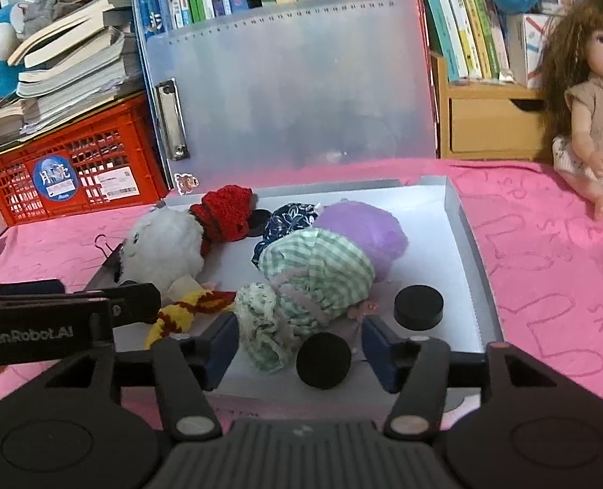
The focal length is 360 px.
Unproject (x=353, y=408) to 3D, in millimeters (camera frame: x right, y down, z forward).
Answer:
(28, 91, 188)

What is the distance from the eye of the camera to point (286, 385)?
0.688 ft

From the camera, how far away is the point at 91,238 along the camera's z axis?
1.375 feet

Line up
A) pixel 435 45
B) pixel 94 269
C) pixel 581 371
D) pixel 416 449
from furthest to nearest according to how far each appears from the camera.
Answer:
pixel 435 45
pixel 94 269
pixel 581 371
pixel 416 449

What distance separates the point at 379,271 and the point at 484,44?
1.213 feet

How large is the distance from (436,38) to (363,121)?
15.7 centimetres

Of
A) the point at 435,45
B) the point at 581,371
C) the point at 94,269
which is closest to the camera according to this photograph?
the point at 581,371

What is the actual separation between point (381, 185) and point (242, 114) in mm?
190

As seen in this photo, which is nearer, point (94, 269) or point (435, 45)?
point (94, 269)

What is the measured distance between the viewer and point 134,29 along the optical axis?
1.206ft

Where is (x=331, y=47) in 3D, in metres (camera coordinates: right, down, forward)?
(0.033, -0.219, 0.366)

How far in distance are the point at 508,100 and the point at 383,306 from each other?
32.0cm

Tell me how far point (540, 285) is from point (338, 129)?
280mm

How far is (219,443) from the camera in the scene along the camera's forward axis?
52 millimetres

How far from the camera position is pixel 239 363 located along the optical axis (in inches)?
9.01

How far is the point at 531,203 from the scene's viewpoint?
31.7cm

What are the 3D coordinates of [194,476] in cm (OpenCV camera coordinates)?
(-1.5, 3.4, 4.4)

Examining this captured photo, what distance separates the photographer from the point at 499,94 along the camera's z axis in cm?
37.2

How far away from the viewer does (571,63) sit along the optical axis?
0.945 feet

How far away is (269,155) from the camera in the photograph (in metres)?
0.432

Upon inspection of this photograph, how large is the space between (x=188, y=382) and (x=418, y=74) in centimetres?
39.8

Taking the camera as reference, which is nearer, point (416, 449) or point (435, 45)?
point (416, 449)
